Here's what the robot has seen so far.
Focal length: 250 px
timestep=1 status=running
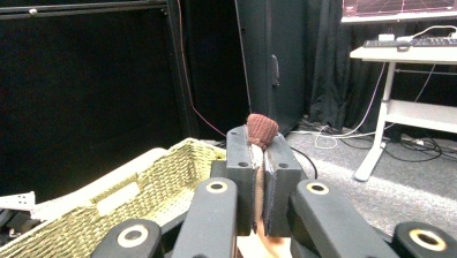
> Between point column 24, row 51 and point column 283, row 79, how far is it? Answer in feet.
approx 4.6ft
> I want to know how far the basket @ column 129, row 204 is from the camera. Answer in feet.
1.6ft from the camera.
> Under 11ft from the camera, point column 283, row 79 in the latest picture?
yes
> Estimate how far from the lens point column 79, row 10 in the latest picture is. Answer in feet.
Roughly 3.8ft from the viewpoint.
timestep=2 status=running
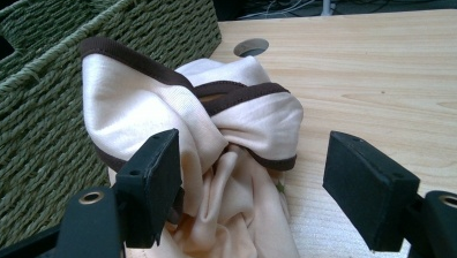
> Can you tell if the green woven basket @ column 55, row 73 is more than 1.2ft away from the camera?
no
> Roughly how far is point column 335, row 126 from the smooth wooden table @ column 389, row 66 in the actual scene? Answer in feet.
approx 0.3ft
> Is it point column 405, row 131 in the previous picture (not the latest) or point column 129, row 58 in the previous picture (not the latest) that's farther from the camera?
My answer is point column 405, row 131 in the previous picture (not the latest).
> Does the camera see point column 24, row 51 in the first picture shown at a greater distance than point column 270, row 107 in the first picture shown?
no
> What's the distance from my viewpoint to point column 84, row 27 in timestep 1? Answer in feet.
4.0ft.
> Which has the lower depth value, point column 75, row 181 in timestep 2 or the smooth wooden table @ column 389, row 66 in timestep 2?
It looks like point column 75, row 181 in timestep 2 is nearer.
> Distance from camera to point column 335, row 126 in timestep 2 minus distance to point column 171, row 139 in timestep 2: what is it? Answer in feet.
Around 0.5ft deeper.
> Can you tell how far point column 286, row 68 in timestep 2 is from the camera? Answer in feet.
1.0ft from the camera.
